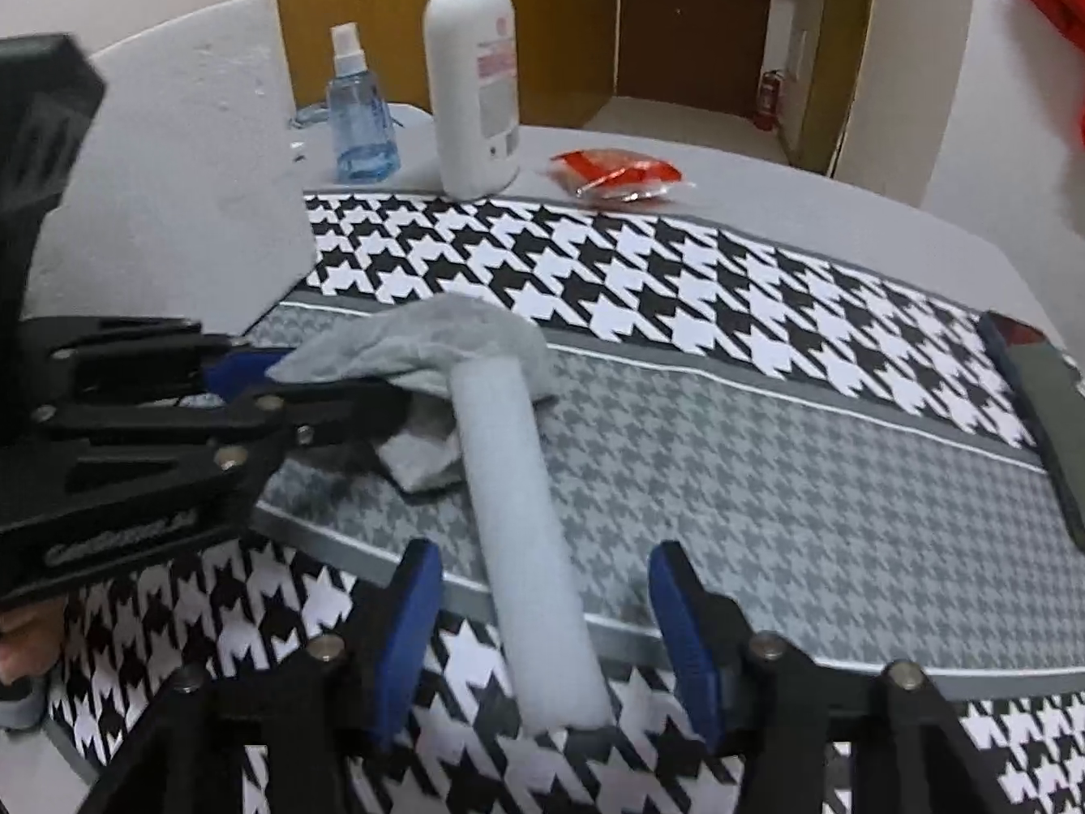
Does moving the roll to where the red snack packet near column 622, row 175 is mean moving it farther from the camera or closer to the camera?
farther
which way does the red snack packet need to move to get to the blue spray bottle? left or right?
left
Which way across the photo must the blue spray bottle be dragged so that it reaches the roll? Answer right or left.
right
